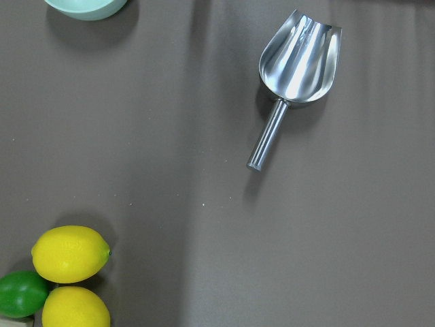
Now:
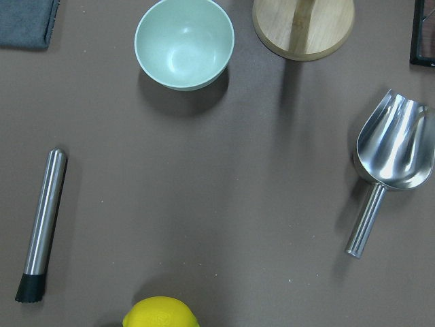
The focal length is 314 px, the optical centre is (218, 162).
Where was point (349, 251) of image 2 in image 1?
[250, 164]
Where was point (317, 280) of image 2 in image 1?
[230, 202]
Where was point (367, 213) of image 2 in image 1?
[268, 128]
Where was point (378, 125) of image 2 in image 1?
[283, 45]
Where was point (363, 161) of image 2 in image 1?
[266, 79]
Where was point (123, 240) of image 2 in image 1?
[36, 176]
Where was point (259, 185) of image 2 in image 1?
[172, 114]
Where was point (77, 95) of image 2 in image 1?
out of view
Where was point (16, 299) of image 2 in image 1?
out of view
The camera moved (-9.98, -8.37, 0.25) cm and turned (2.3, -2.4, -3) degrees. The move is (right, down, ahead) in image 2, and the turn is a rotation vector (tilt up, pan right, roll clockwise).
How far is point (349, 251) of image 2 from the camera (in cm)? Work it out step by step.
Match in image 1: (250, 164)
Lens distortion: small
With the camera's turn undone = (250, 164) rotated by (-2.3, 2.4, 3) degrees = (263, 179)
Parallax in x = 263 - 349 = -86 px
Pixels from centre = 263 - 218 = 45 px
Depth = (focal length * move right - pixels from centre * move ahead) / parallax = (314 * (-9.98) - 45 * 0.25) / (-86) = (-3133.72 - 11.25) / (-86) = -3144.97 / (-86) = 36.6 cm
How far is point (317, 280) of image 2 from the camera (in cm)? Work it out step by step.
Match in image 1: (230, 202)
Lens distortion: small
With the camera's turn undone = (230, 202) rotated by (-2.3, 2.4, 3) degrees = (241, 216)
Parallax in x = 241 - 317 = -76 px
Pixels from centre = 241 - 218 = 23 px
Depth = (focal length * move right - pixels from centre * move ahead) / parallax = (314 * (-9.98) - 23 * 0.25) / (-76) = (-3133.72 - 5.75) / (-76) = -3139.47 / (-76) = 41.3 cm
